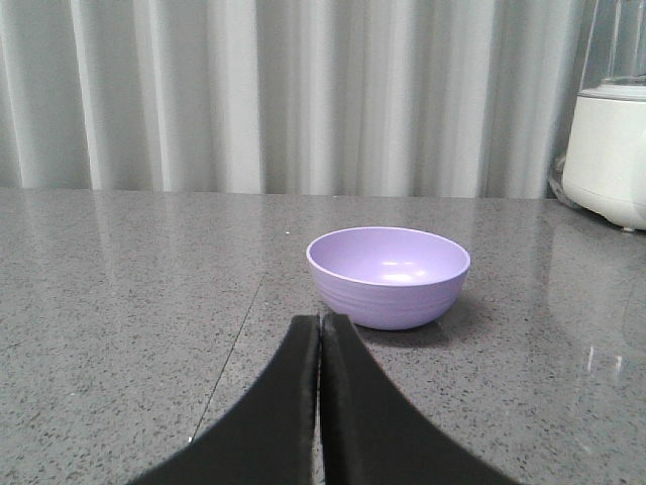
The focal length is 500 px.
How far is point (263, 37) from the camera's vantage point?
780 millimetres

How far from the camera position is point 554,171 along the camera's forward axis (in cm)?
79.5

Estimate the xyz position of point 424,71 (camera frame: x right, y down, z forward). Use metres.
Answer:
(0.158, -0.244, 0.790)

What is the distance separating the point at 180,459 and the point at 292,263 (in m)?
0.478

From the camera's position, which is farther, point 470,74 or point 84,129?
point 84,129

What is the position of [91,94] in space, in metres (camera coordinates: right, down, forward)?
(-0.374, -0.213, 0.814)

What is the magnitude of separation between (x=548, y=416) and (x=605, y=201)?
0.433 meters

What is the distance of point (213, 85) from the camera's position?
2.711 feet

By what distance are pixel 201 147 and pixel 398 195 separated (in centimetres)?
34.5

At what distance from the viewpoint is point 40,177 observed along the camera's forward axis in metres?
0.871

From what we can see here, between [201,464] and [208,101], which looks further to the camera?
[208,101]

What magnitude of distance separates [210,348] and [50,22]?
0.697 metres

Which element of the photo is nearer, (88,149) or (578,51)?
(578,51)

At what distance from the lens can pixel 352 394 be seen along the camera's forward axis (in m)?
0.082

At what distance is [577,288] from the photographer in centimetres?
48.5

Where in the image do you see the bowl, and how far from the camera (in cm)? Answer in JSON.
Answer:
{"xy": [390, 276], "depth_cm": 46.1}

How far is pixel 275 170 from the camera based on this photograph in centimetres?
85.4

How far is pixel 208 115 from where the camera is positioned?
0.846 m

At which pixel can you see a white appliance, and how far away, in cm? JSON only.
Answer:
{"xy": [608, 153], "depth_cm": 63.4}
